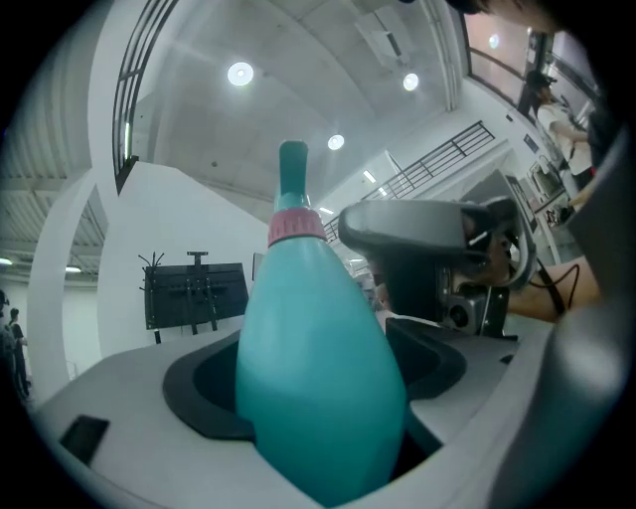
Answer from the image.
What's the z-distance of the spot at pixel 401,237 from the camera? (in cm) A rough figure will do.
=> 6 cm
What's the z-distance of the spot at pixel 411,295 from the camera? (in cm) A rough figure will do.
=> 8 cm
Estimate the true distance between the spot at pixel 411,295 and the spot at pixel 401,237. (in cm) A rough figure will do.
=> 4 cm
